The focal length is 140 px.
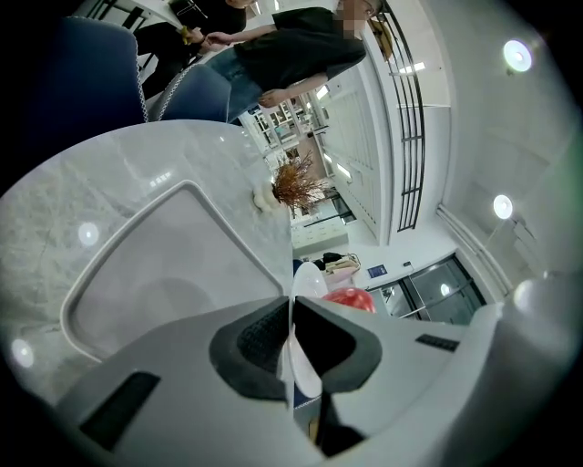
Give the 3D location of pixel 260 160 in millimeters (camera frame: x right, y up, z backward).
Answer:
(-169, 404, -730)

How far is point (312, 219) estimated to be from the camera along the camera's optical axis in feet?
16.217

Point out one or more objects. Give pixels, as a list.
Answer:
- apple (352, 298)

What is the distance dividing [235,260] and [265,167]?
0.674m

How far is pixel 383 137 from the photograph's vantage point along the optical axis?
180.6 centimetres

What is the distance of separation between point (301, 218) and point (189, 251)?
4945 mm

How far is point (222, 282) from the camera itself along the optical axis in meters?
0.220

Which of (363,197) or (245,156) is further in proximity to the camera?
(363,197)

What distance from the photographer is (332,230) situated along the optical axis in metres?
4.062

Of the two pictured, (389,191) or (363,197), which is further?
(363,197)

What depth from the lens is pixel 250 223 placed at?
16.30 inches

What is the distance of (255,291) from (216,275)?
0.379 ft

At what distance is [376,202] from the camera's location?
2.909 metres

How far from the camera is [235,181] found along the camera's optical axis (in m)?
0.400

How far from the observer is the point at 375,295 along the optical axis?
115.65 inches

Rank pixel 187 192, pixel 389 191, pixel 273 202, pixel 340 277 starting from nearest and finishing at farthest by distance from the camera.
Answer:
pixel 187 192
pixel 273 202
pixel 389 191
pixel 340 277

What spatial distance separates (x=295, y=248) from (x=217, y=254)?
155.92 inches

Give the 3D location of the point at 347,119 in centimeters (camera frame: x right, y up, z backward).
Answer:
(141.7, 280.0, -272.2)
